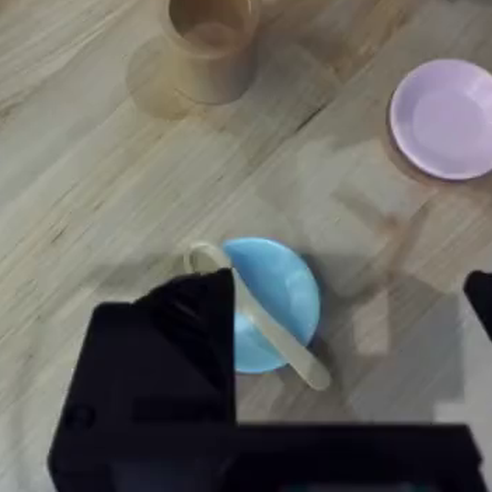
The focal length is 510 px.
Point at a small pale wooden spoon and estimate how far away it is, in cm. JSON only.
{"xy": [206, 260], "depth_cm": 29.6}
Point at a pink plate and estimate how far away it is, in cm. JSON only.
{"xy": [453, 115], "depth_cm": 32.7}
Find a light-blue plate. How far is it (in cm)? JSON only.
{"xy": [272, 268], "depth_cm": 30.6}
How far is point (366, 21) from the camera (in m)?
0.343
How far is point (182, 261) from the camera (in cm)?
31.1
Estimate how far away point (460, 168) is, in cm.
31.7
